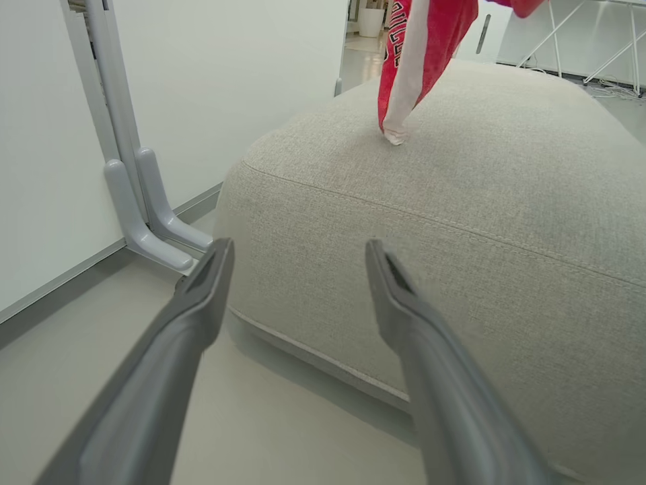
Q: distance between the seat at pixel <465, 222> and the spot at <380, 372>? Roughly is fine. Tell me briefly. Estimated: 200 mm.
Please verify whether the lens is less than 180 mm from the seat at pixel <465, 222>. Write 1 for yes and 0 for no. 0
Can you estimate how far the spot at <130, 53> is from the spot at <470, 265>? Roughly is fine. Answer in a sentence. They're about 603 mm apart.
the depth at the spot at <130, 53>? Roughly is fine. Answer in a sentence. I'd estimate 513 mm.
